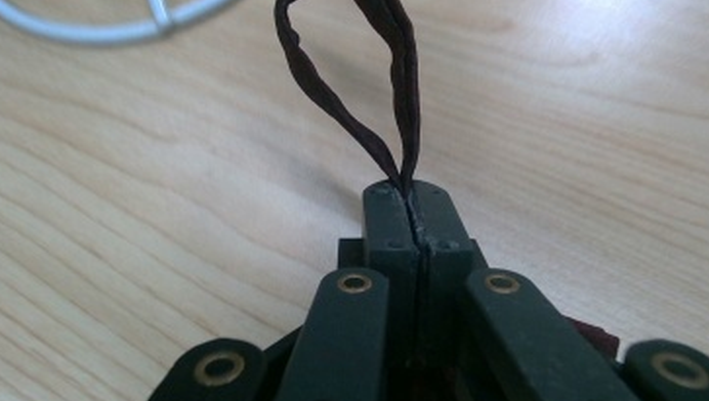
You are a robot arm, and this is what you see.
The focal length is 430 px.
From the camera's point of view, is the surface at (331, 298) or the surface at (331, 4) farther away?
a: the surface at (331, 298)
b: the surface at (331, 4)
b
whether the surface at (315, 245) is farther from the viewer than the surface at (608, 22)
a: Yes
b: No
b
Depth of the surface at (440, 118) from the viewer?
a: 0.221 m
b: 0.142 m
b
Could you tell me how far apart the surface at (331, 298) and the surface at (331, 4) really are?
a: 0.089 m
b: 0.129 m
b
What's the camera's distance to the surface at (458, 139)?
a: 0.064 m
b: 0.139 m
b
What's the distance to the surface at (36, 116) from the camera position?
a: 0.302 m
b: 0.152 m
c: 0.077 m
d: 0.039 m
b
